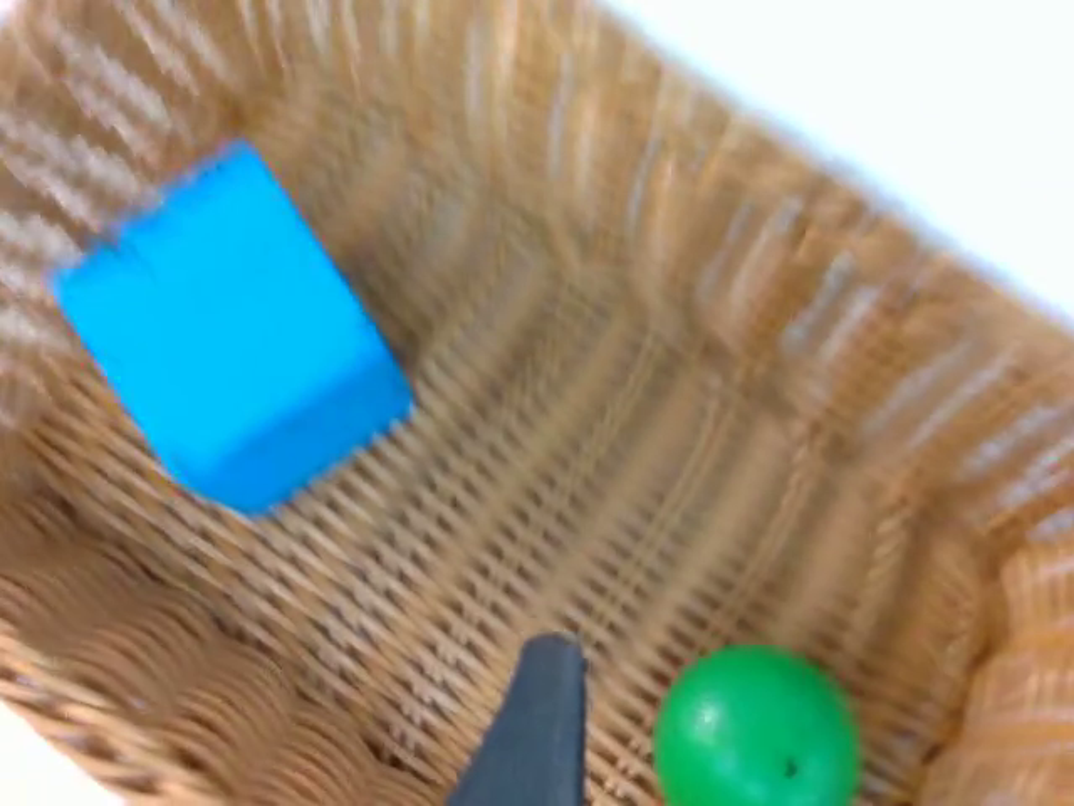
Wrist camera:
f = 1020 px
Side to side, the width of the blue cube is about 0.051 metres.
The camera is separated from the green ball by 0.219 metres.
From the look of it, the blue cube is 0.213 metres from the camera.
